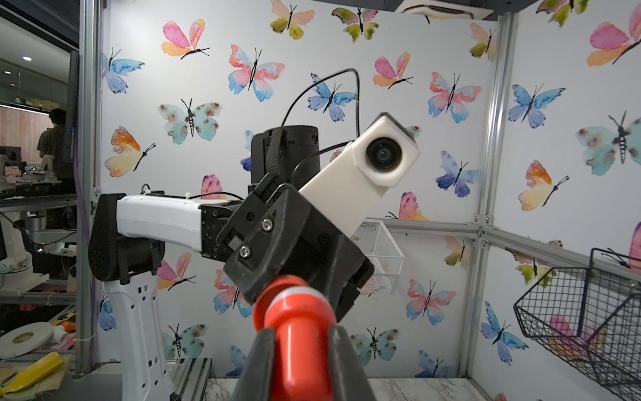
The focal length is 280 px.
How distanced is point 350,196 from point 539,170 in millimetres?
712

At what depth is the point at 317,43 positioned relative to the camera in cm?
72.8

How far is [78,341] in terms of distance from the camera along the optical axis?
63.7 cm

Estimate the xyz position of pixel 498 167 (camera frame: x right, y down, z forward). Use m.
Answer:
(0.481, -0.087, 0.812)

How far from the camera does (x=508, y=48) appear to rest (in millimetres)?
774

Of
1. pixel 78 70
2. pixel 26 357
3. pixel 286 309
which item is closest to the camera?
pixel 286 309

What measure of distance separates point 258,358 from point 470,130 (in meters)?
0.890

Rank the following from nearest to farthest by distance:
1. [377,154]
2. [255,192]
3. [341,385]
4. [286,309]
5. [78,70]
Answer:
1. [341,385]
2. [286,309]
3. [377,154]
4. [255,192]
5. [78,70]

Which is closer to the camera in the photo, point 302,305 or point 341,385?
point 341,385

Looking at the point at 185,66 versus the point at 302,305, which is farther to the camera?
the point at 185,66

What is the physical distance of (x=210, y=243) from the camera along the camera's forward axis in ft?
0.982

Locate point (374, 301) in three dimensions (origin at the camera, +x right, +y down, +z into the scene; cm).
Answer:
(15.0, 26.7, 83.7)

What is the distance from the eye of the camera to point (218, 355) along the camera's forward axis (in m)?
0.765

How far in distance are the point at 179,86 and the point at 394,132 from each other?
663 millimetres

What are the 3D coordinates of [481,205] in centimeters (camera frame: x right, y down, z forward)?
(44.4, 1.0, 83.4)

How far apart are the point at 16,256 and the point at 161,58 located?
960 mm

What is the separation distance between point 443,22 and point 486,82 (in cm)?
19.4

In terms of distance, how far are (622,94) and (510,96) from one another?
0.243 meters

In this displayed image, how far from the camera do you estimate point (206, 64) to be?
25.95 inches

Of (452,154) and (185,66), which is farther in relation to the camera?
(452,154)

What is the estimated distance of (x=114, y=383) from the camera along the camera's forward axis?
627mm

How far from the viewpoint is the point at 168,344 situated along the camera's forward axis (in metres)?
0.732

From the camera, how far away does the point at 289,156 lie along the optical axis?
0.821 ft
